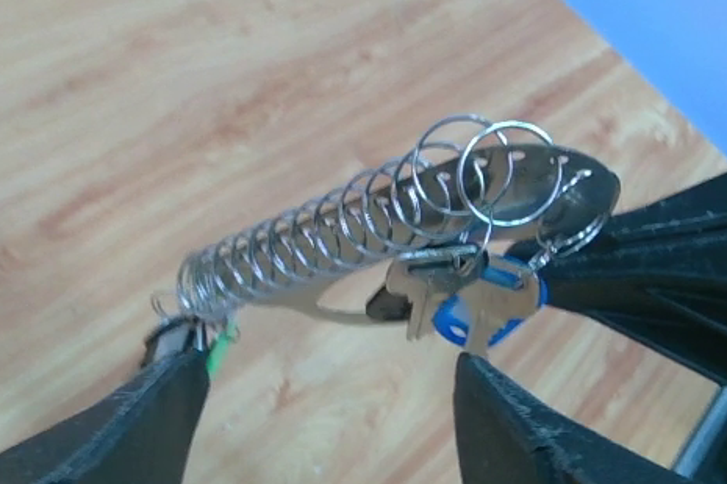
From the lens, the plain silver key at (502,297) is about 18 cm away.
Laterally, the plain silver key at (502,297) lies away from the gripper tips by 5 cm to the right.
